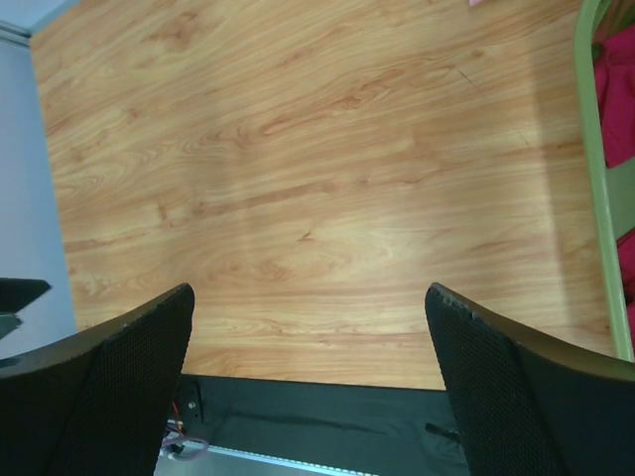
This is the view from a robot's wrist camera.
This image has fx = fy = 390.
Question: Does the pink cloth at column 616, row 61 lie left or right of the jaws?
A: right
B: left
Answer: A: right

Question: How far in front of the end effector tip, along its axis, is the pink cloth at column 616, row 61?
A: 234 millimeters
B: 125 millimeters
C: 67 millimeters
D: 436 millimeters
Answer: A: 234 millimeters

